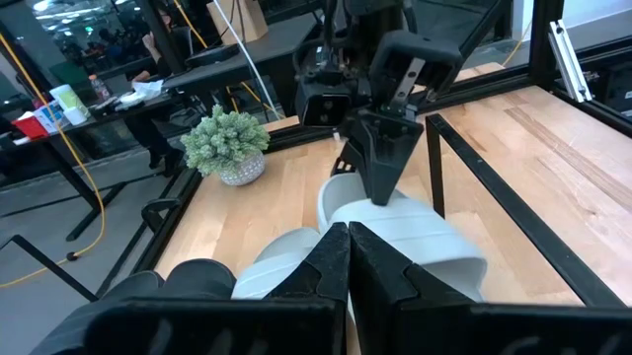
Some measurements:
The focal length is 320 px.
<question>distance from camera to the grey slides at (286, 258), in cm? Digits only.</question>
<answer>32.1</answer>
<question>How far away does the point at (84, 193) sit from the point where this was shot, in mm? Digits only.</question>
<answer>2684</answer>
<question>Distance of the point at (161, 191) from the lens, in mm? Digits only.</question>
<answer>2653</answer>
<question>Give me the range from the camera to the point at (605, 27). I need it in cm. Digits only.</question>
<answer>247.9</answer>
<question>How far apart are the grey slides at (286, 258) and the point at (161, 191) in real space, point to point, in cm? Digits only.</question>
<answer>266.1</answer>
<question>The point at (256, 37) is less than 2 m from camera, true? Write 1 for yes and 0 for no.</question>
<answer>1</answer>
